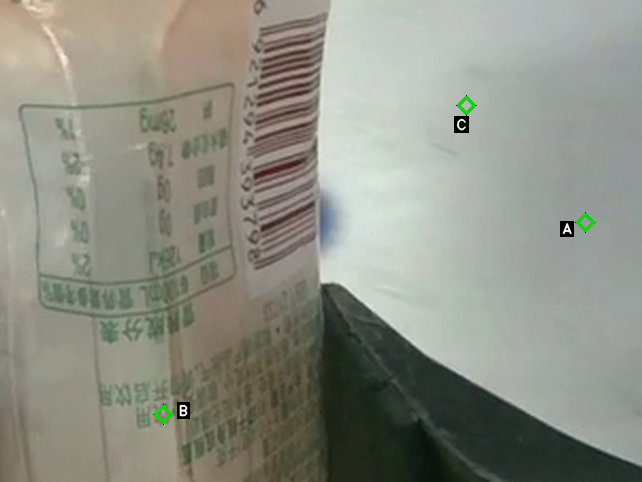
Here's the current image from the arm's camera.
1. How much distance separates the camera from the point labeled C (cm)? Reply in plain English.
The depth of the point labeled C is 35.4 cm.
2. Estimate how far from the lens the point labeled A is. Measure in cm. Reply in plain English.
The camera sees the point labeled A at a depth of 34.3 cm.
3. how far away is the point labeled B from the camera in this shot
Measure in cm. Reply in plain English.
The range from the camera to the point labeled B is 9.7 cm.
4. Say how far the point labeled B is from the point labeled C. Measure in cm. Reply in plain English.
The point labeled B and the point labeled C sit about 27.4 cm from each other.
